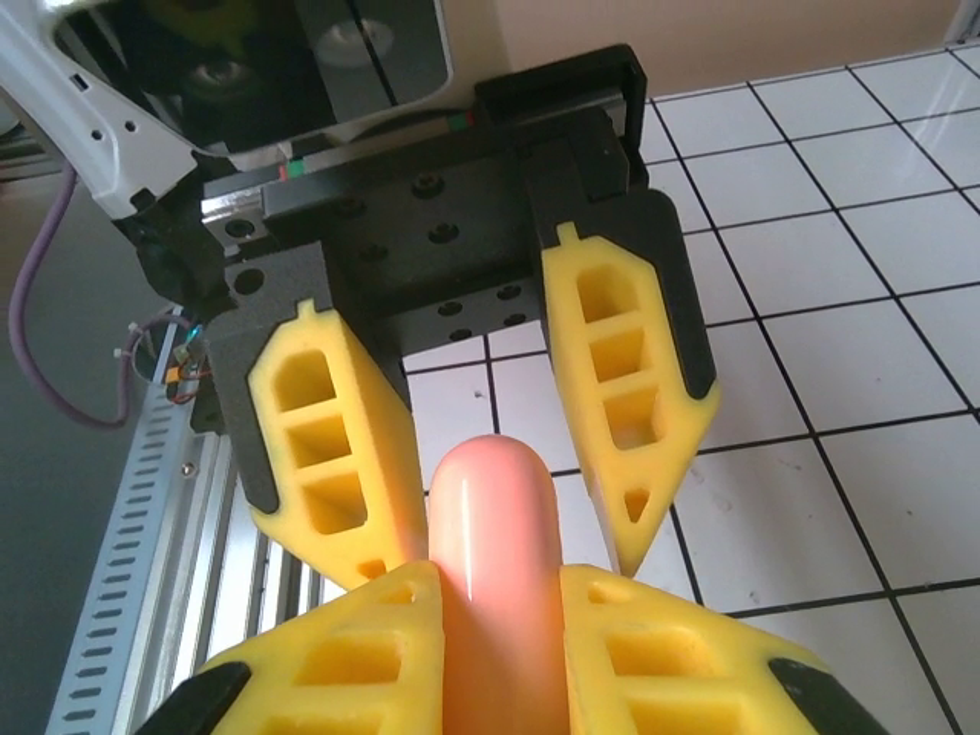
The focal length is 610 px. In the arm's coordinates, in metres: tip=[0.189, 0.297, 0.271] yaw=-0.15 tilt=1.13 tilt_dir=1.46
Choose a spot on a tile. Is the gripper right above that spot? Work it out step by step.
Tile: pixel (859, 363)
Spot straight below the gripper: (503, 597)
Error right in the image ≈ 0.228 m
Error up in the image ≈ 0.227 m
Image right, in the arm's axes = (cos(yaw), sin(yaw)) = (cos(-0.15), sin(-0.15)) = (0.989, -0.149)
Image up, in the arm's axes = (-sin(yaw), cos(yaw)) = (0.149, 0.989)
Move = error right * image right + error up * image up = 0.228 * (0.989, -0.149) + 0.227 * (0.149, 0.989) = (0.259, 0.191) m
New position = tip + move = (0.189, 0.297) + (0.259, 0.191) = (0.448, 0.488) m
Distance to move = sqrt(0.259^2 + 0.191^2) = 0.322 m
Lined up (within 0.02 m)? 0.322 >= 0.02, so no
